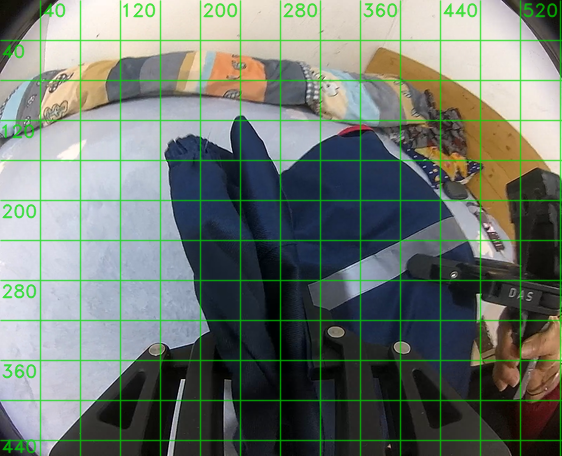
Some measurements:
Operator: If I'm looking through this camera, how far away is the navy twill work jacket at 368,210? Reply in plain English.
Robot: In camera coordinates, the navy twill work jacket at 368,210 has a depth of 0.180 m.
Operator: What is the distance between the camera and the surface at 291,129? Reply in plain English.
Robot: The range from the camera to the surface at 291,129 is 0.506 m.
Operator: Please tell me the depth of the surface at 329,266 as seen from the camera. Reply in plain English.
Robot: The distance between the lens and the surface at 329,266 is 0.163 m.
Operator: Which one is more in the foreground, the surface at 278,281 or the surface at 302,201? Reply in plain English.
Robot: Between the surface at 302,201 and the surface at 278,281, the nearer to the camera turns out to be the surface at 278,281.
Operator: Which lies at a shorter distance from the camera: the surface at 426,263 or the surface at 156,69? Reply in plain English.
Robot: Of the surface at 426,263 and the surface at 156,69, the one in front from the camera's view is the surface at 426,263.
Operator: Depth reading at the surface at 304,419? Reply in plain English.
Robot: The range from the camera to the surface at 304,419 is 0.071 m.
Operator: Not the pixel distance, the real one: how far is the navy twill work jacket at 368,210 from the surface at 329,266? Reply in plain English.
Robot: Measured in 3D, the distance from the navy twill work jacket at 368,210 to the surface at 329,266 is 0.064 m.
